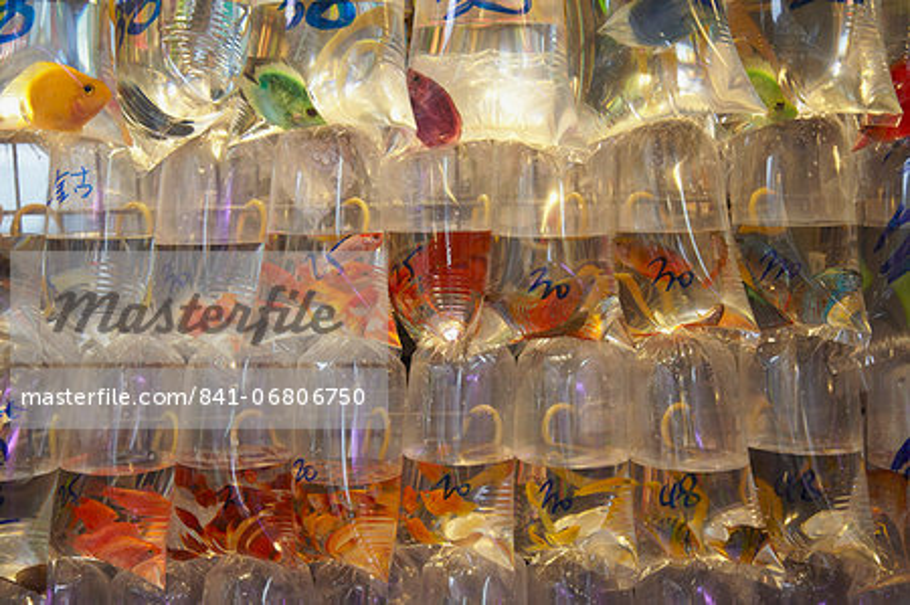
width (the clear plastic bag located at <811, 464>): 10 cm
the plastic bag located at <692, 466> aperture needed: 11 cm
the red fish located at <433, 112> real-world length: 7 cm
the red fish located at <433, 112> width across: 4 cm
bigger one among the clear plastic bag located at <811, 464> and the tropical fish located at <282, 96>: the clear plastic bag
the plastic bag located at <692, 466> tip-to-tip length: 25 cm
